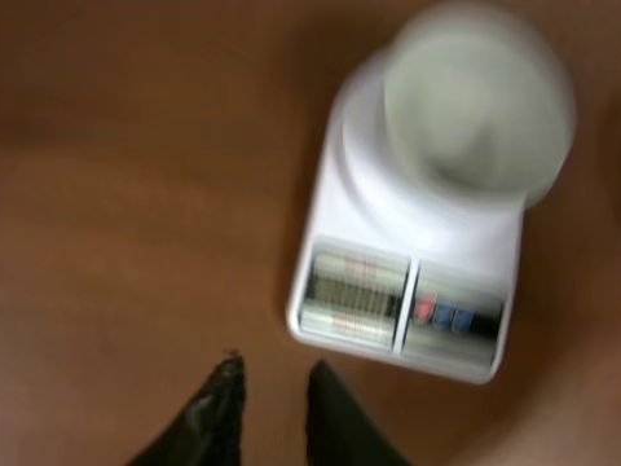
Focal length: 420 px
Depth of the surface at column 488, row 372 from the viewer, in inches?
11.7 in

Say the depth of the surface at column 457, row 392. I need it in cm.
30.3 cm

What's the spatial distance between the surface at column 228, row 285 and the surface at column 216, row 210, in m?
0.053 m

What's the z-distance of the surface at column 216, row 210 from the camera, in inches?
11.5 in

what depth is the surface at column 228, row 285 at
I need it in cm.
28.3 cm

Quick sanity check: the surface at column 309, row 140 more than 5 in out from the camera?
Yes

